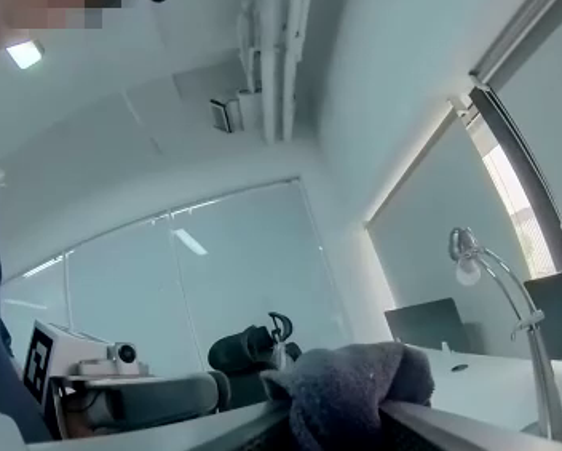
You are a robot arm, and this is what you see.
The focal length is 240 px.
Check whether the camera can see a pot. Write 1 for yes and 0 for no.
0
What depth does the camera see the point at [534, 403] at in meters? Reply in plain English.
0.234 m from the camera.
